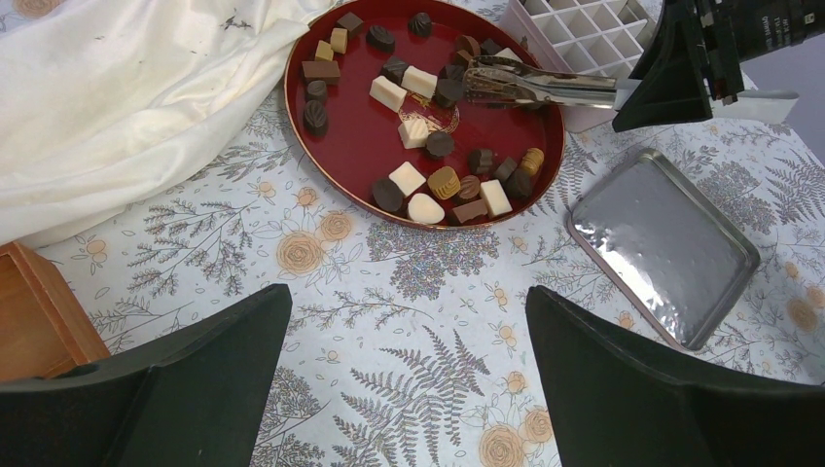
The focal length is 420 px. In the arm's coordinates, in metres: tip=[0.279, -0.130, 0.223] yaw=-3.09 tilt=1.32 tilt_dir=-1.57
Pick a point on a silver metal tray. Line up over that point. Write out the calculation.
Silver metal tray: pixel (677, 257)
Going straight down, the gripper lands at: (353, 372)
Error right in the picture ~ 0.348 m
Error up in the picture ~ 0.134 m
Picture right, in the arm's axes = (cos(yaw), sin(yaw)) = (cos(-3.09), sin(-3.09)) = (-0.999, -0.052)
Picture up, in the arm's axes = (-sin(yaw), cos(yaw)) = (0.052, -0.999)
Move = error right * picture right + error up * picture up = 0.348 * (-0.999, -0.052) + 0.134 * (0.052, -0.999) = (-0.341, -0.152) m
Goal = tip + move = (0.279, -0.130) + (-0.341, -0.152) = (-0.062, -0.282) m
Distance to move = sqrt((-0.341)**2 + (-0.152)**2) = 0.373 m
Lined up already (within 0.02 m)? 0.373 >= 0.02, so no
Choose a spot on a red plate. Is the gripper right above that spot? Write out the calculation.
Red plate: pixel (356, 153)
Going straight down, the gripper lands at: (353, 372)
Error right in the picture ~ -0.012 m
Error up in the picture ~ 0.207 m
Picture right, in the arm's axes = (cos(yaw), sin(yaw)) = (cos(-3.09), sin(-3.09)) = (-0.999, -0.052)
Picture up, in the arm's axes = (-sin(yaw), cos(yaw)) = (0.052, -0.999)
Move = error right * picture right + error up * picture up = -0.012 * (-0.999, -0.052) + 0.207 * (0.052, -0.999) = (0.023, -0.206) m
Goal = tip + move = (0.279, -0.130) + (0.023, -0.206) = (0.302, -0.336) m
Distance to move = sqrt(0.023**2 + (-0.206)**2) = 0.207 m
Lined up (within 0.02 m)? 0.207 >= 0.02, so no
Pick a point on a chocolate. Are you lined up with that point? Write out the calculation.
Chocolate: pixel (379, 36)
Going straight down, the gripper lands at: (353, 372)
Error right in the picture ~ 0.001 m
Error up in the picture ~ 0.355 m
Picture right, in the arm's axes = (cos(yaw), sin(yaw)) = (cos(-3.09), sin(-3.09)) = (-0.999, -0.052)
Picture up, in the arm's axes = (-sin(yaw), cos(yaw)) = (0.052, -0.999)
Move = error right * picture right + error up * picture up = 0.001 * (-0.999, -0.052) + 0.355 * (0.052, -0.999) = (0.017, -0.355) m
Goal = tip + move = (0.279, -0.130) + (0.017, -0.355) = (0.296, -0.485) m
Distance to move = sqrt(0.017**2 + (-0.355)**2) = 0.355 m
Lined up (within 0.02 m)? 0.355 >= 0.02, so no
